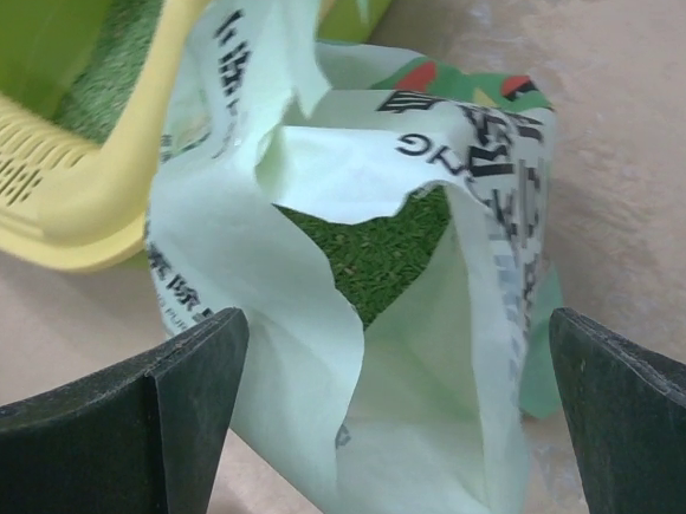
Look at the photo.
Query: Need depth of point [608, 90] from the camera.
A) 566 mm
B) 308 mm
Result: B
Query: Roughly how much farther back than point [121, 390] is point [537, 325]?
A) 87 mm
B) 53 mm
C) 142 mm
Result: C
Query: camera to point [164, 221] distance pls
A) 100 mm
B) 154 mm
Result: B
Query: How far is point [537, 325] away from point [178, 285]?
A) 158 mm
B) 301 mm
Result: A
